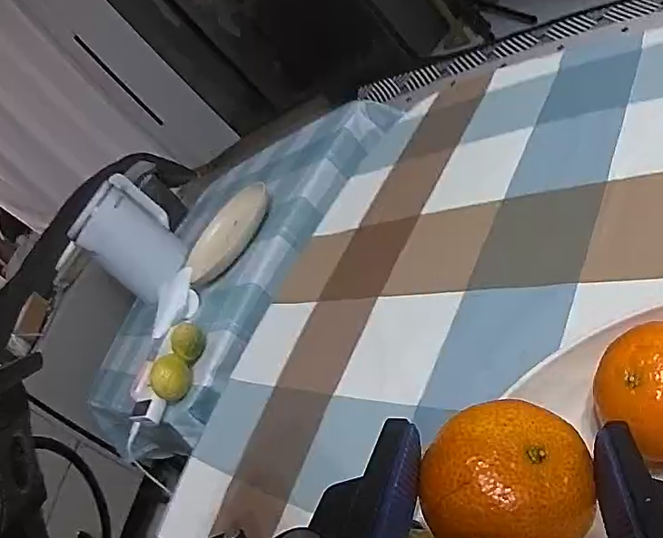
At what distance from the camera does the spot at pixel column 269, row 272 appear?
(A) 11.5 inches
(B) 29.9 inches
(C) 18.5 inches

(B)

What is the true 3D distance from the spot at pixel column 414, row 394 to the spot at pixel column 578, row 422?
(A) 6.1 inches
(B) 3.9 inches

(B)

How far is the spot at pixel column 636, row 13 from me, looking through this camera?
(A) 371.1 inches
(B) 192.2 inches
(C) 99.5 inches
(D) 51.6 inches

(D)

